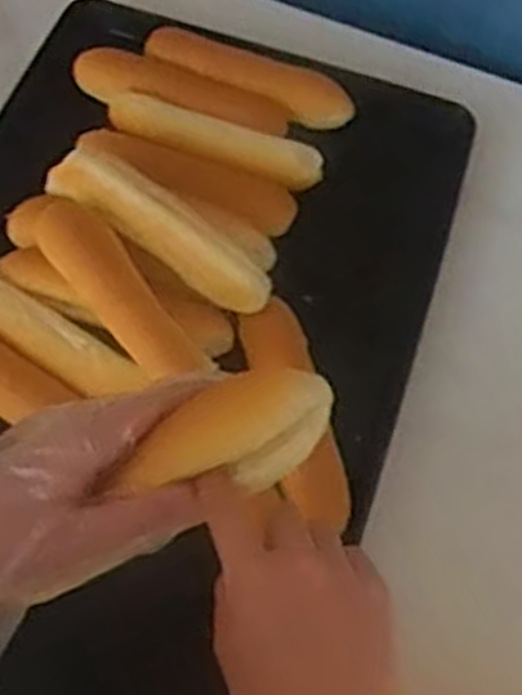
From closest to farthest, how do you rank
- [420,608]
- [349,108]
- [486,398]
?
[420,608], [486,398], [349,108]

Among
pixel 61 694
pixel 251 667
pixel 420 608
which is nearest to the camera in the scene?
pixel 251 667

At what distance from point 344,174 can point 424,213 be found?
0.076 m

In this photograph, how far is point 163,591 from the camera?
61.9cm

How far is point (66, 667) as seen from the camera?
24.57 inches

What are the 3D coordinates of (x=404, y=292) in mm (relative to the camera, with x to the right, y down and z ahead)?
(114, -44, 796)

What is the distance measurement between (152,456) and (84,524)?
42mm

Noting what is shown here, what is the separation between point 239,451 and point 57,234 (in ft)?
1.276

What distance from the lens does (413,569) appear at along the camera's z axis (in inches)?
27.76

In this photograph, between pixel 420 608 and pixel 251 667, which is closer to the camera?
pixel 251 667

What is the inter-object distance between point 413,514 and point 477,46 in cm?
47.4

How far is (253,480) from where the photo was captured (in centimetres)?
44.2

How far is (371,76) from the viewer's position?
0.901 m

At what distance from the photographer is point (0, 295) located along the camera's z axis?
0.750 meters

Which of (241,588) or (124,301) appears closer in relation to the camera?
(241,588)

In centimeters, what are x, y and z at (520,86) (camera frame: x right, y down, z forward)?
(24.5, -24.7, 93.8)

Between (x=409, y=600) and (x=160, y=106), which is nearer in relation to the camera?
(x=409, y=600)

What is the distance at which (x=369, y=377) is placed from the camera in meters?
0.774

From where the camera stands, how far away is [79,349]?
2.448 feet

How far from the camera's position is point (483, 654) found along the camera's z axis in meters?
0.693

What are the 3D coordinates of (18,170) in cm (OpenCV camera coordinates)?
(-19.6, -14.4, 80.0)

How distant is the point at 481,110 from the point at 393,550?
0.422 meters

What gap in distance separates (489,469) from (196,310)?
25.6cm
